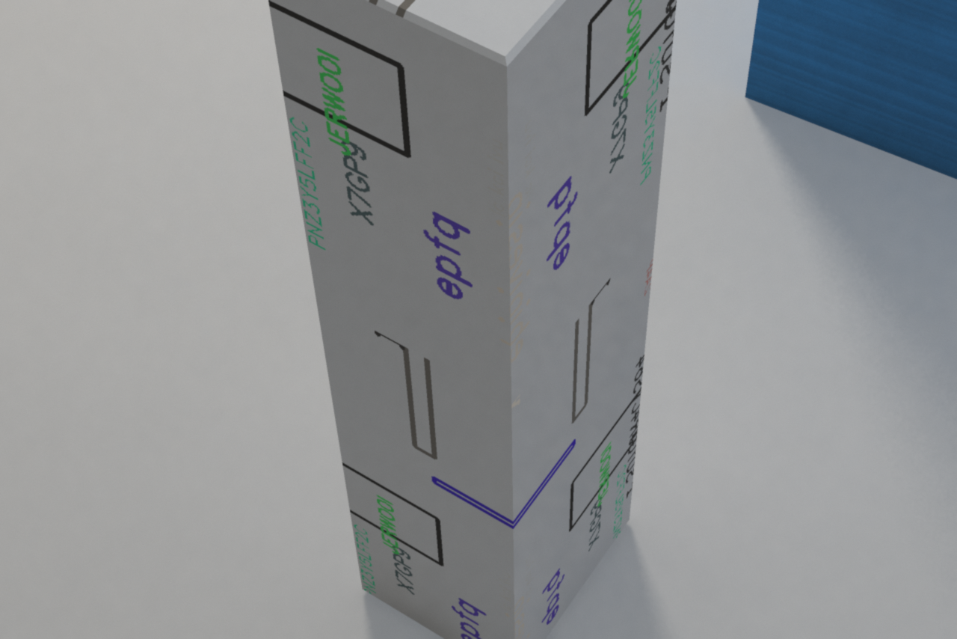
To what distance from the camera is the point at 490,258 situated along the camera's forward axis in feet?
0.907

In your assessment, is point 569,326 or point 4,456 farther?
point 4,456

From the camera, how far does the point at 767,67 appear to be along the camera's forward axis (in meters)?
0.483

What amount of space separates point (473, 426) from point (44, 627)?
0.139m

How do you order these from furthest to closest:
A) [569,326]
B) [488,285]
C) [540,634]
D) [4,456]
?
[4,456]
[540,634]
[569,326]
[488,285]

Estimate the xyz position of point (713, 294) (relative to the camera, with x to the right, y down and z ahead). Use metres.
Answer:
(0.059, -0.006, 0.457)

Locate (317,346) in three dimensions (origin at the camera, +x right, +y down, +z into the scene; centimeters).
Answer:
(-4.0, 0.7, 45.0)

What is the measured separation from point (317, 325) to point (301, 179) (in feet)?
0.536

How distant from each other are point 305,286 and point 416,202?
18.7 cm

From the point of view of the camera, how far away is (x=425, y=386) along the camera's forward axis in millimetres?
320

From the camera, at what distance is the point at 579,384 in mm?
334

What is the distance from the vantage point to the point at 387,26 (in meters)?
0.249

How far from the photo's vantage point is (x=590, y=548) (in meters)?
0.399

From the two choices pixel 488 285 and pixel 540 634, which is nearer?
pixel 488 285

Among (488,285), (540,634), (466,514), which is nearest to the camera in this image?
(488,285)

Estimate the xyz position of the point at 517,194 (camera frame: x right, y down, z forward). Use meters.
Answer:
(0.006, -0.018, 0.264)

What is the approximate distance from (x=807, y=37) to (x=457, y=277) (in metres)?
0.212

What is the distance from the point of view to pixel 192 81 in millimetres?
504

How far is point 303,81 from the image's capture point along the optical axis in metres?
0.272

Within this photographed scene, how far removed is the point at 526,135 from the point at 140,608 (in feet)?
0.643

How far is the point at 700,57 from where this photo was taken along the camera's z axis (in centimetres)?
50.5

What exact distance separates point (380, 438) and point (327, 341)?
2.7 cm

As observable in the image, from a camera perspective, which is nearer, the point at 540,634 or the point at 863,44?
the point at 540,634
